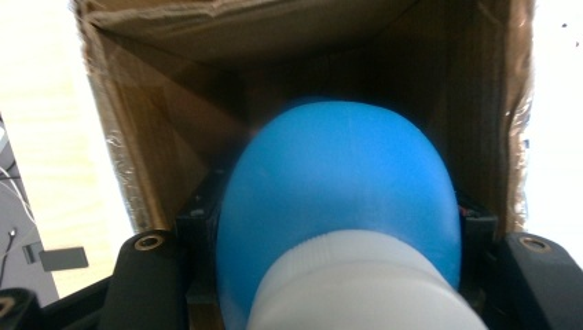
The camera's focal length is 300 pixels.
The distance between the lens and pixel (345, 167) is 0.070 m.
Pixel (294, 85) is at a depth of 0.229 m.
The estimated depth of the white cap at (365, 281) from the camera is 0.048 m.
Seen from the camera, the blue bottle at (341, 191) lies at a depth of 0.069 m.
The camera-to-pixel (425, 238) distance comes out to 0.071 m.
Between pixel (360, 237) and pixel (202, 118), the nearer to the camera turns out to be pixel (360, 237).
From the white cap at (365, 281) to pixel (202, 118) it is 0.116 m.
